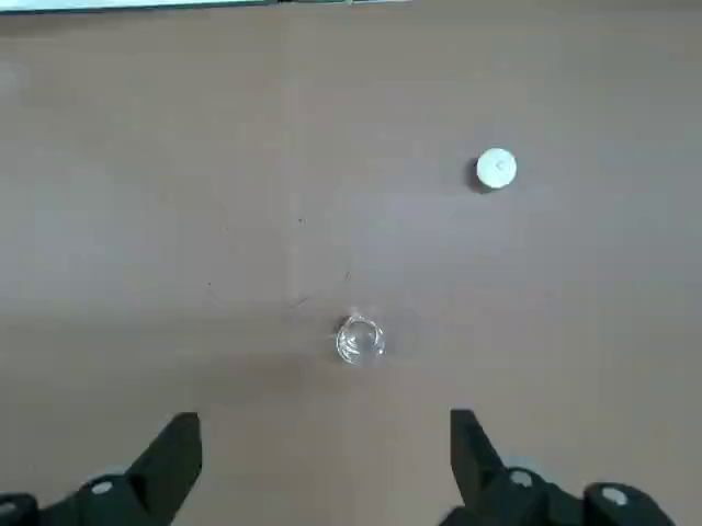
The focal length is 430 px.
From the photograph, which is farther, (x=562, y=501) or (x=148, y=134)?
(x=148, y=134)

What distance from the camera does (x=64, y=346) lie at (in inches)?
23.70

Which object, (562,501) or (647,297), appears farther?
(647,297)

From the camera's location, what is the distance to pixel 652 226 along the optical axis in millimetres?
591

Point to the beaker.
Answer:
(359, 341)

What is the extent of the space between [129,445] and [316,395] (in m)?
0.28

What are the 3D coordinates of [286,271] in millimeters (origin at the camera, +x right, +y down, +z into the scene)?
(-92, 9, 598)

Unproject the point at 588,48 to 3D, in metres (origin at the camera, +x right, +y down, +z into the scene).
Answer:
(0.329, -0.302, 0.588)

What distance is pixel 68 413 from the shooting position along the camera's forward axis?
603 millimetres

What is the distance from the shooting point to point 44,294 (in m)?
0.60

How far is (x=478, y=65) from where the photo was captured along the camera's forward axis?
0.59m

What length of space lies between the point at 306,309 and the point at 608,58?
1.800ft

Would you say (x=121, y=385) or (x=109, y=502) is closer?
(x=109, y=502)

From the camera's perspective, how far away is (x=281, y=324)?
1.967 ft

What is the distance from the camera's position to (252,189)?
0.60 metres

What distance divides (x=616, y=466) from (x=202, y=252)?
0.66 m

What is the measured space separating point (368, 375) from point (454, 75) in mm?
439

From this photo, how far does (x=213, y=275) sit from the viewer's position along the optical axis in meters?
0.60
